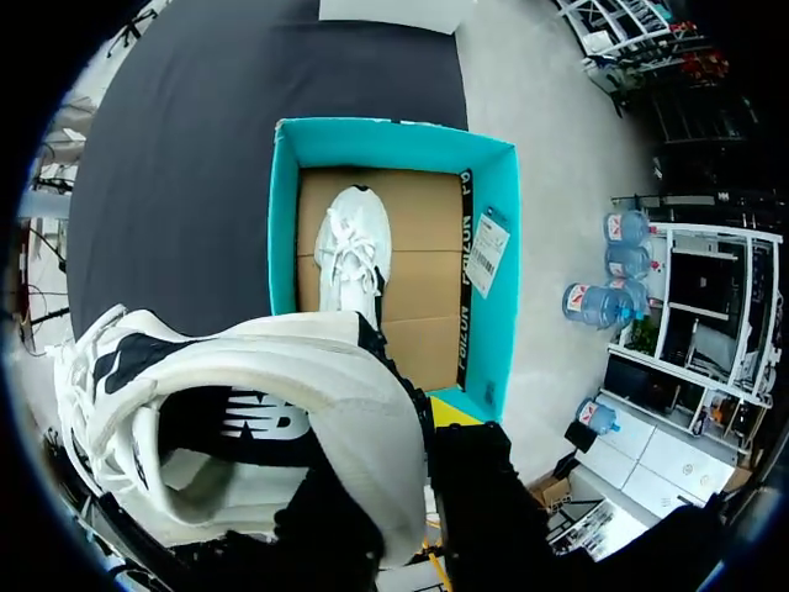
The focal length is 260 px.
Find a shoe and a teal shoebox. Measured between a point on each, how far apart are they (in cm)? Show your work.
Shoe: at (354, 234), depth ≈ 29.4 cm
Teal shoebox: at (318, 142), depth ≈ 25.4 cm
Difference across the image ≈ 12.2 cm
Depth difference = 29.4 - 25.4 = 4.0 cm
Straight-line distance = sqrt(difference across the image^2 + depth difference^2) = sqrt(12.2^2 + 4.0^2) = 12.8 cm
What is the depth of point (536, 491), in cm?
196.4
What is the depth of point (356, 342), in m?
0.117
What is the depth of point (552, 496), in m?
1.837
